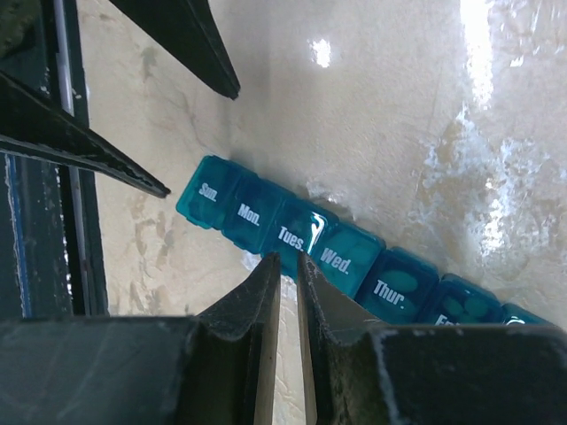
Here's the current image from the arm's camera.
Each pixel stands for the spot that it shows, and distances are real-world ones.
Question: Tell me the distance between the spot at pixel [160, 37] and the spot at pixel [97, 216].
Answer: 0.182 metres

Question: Is the spot at pixel [160, 37] nearer the camera than the spot at pixel [97, 216] is? Return a boolean.
Answer: true

Question: what is distance of the spot at pixel [299, 127] to the camera
Answer: 0.205 metres

Question: How far is the spot at pixel [286, 373] from me, looking through this camera?
Answer: 0.217 metres

Question: Can you measure the spot at pixel [402, 267] to the spot at pixel [286, 373]?
Answer: 0.107 metres

Question: Say the depth of the spot at pixel [402, 267].
Answer: 0.163 metres

Question: Given 0.3 metres, is the spot at pixel [380, 110] nearer the camera than that? Return a boolean.
Answer: true

